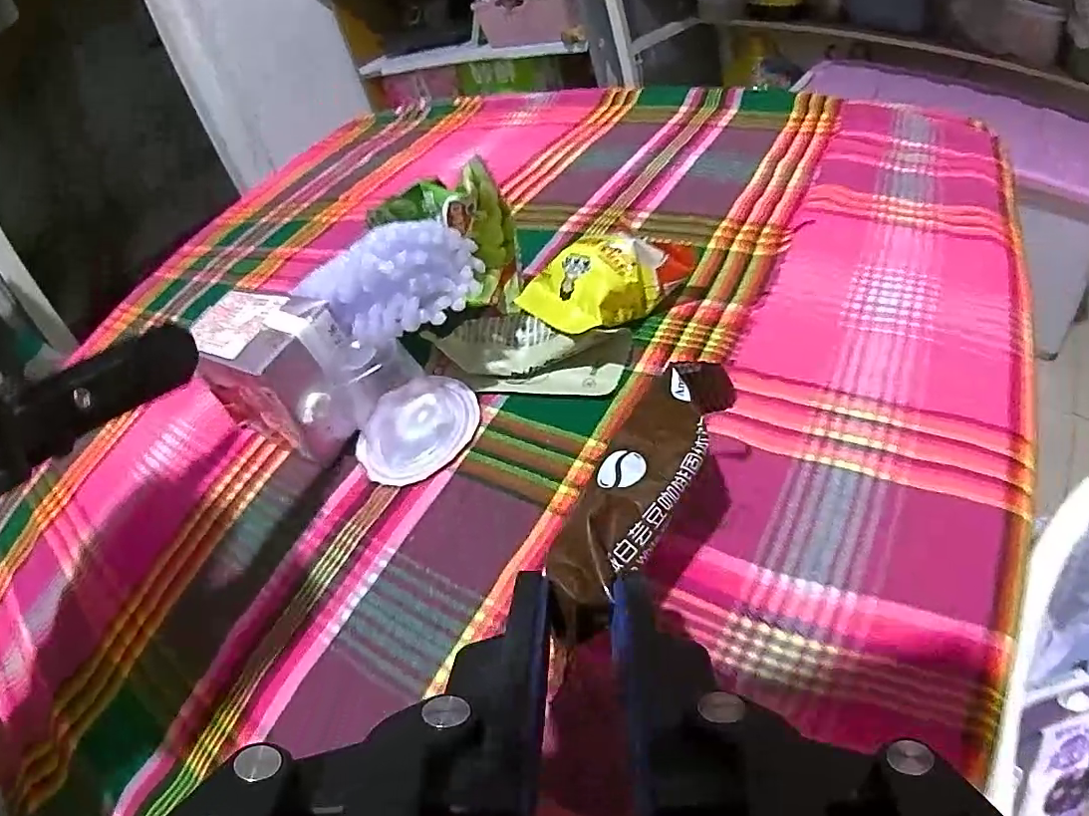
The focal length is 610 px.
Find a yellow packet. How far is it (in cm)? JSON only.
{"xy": [594, 279], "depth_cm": 20.8}
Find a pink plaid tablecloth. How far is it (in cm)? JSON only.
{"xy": [878, 329], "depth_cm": 19.6}
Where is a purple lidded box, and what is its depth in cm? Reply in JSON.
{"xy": [1027, 139], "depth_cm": 61.8}
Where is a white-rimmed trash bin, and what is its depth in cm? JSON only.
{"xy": [1086, 497], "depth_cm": 15.4}
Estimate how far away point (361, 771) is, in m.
0.068
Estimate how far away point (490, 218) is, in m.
0.210
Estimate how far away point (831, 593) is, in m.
0.142
